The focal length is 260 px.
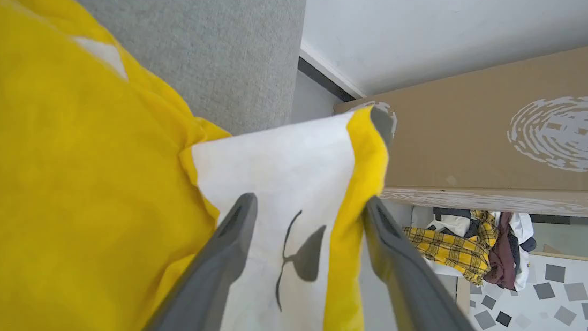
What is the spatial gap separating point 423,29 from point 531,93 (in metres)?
0.212

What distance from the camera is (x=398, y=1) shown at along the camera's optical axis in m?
0.430

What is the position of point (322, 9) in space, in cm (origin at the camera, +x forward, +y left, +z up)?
(47.8, -5.1, 28.5)

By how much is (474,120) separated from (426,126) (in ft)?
0.286

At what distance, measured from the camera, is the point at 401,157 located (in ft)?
1.829

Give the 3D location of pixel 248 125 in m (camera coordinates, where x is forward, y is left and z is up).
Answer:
(0.179, 0.030, 0.027)

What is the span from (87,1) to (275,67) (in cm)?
11.5

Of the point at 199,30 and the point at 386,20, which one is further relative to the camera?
the point at 386,20

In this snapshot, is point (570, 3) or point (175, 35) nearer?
point (175, 35)

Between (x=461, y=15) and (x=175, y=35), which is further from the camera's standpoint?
(x=461, y=15)

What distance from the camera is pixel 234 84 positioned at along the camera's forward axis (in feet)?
0.558

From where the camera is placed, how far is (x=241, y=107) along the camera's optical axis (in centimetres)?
17.4

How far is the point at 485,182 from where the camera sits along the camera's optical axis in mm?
438

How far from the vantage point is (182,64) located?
145 mm

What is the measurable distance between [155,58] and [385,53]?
527 millimetres

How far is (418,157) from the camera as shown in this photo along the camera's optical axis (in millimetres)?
530

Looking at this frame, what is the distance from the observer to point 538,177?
0.383 metres

